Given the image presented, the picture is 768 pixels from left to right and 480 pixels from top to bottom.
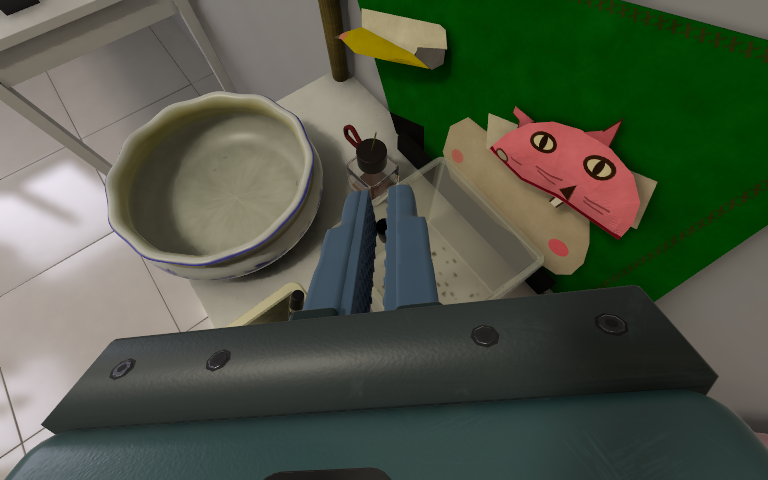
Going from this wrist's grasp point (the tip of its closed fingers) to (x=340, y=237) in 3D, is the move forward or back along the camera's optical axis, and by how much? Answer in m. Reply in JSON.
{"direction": "back", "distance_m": 0.036}

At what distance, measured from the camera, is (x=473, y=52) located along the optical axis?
0.256m

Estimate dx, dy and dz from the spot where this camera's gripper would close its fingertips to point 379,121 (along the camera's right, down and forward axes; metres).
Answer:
(-0.005, -0.138, 0.277)

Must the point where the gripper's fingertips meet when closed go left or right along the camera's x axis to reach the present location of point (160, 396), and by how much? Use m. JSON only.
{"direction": "left", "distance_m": 0.039}

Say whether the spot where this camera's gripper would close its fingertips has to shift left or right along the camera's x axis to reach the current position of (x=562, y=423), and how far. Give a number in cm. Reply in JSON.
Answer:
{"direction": "right", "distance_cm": 2.4}

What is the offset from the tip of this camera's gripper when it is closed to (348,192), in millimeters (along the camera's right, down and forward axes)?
(-41, -41, 237)

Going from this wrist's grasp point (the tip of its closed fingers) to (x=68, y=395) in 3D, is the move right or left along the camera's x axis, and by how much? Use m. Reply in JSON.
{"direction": "left", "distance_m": 0.060}

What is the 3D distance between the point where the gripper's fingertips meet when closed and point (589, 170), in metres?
0.151

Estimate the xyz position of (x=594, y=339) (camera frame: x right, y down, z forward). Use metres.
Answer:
(0.034, 0.016, 0.054)

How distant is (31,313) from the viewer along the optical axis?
4.414ft

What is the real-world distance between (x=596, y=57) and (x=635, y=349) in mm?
200

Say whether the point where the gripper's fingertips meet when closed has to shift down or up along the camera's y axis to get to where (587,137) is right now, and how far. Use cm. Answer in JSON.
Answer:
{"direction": "up", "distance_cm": 5.1}

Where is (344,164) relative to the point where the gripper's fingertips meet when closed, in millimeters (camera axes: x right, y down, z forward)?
(-47, -77, 252)

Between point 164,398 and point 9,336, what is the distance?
193.6cm

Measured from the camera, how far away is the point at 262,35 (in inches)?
27.96

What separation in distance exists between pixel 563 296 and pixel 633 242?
22.3 cm

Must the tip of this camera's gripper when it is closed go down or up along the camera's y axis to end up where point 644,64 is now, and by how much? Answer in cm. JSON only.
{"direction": "up", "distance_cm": 7.6}

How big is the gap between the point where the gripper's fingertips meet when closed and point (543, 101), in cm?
15.9

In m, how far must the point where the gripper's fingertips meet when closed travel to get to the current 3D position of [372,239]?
0.023

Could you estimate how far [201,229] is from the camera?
36.3cm
